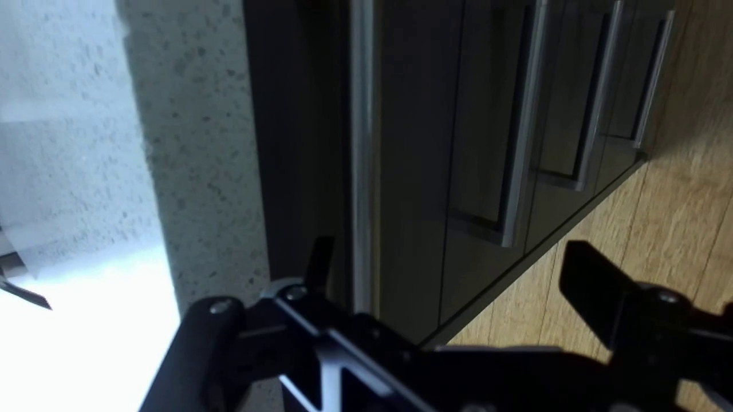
**Question:** I want to know how far the surface at 35,231 is from the camera. (in cm) Return JSON.
**Answer:** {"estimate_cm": 34.6}

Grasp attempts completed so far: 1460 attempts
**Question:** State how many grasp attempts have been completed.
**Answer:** 1460 attempts

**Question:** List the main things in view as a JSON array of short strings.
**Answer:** ["speckled countertop", "dark cabinets", "metal handles", "wooden floor", "black gripper"]

**Question:** checking depth order, the counter seen at 200,149 or the surface at 412,132 nearer the camera? Return JSON.
**Answer:** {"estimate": "counter seen at 200,149"}

**Question:** how far is the surface at 35,231 from the counter seen at 200,149 in real life
(in cm) Return JSON.
**Answer:** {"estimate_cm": 31.3}

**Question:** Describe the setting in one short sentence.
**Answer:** It looks like a kitchen, seen sideways.

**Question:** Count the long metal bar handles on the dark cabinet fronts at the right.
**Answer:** three handles

